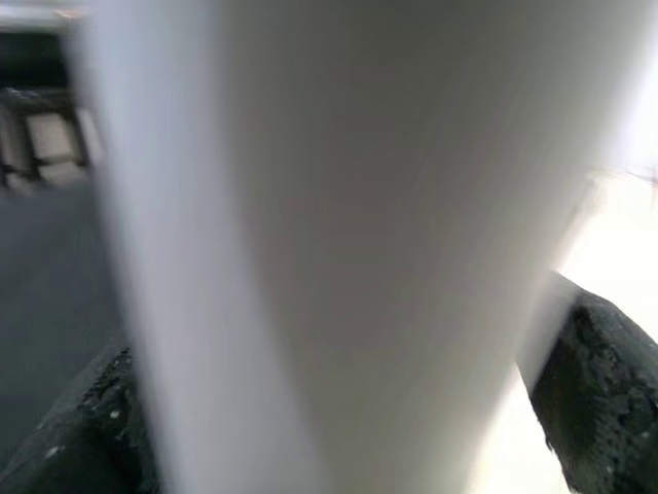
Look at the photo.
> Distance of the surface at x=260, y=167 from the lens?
7.4 centimetres.
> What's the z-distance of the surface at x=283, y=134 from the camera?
7.7 centimetres.
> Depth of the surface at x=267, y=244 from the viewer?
6.4 centimetres.
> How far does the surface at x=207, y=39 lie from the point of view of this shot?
10.5 centimetres.
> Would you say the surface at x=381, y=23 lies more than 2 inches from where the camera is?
Yes.
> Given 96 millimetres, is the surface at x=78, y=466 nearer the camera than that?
Yes.
